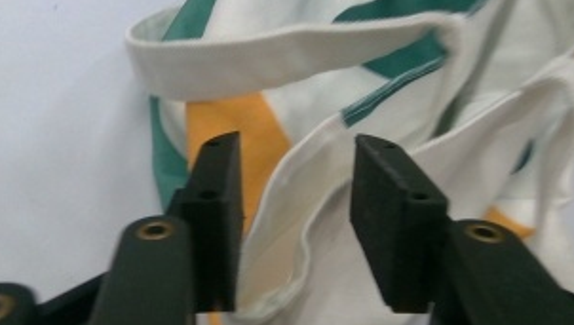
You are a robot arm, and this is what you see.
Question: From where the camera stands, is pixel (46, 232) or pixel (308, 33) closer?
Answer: pixel (308, 33)

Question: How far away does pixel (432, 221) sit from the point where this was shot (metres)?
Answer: 0.078

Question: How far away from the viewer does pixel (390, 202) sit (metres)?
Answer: 0.083

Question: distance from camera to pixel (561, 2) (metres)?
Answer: 0.210

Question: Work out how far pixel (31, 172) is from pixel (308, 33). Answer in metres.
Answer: 0.156

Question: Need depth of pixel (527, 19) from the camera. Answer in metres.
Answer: 0.218

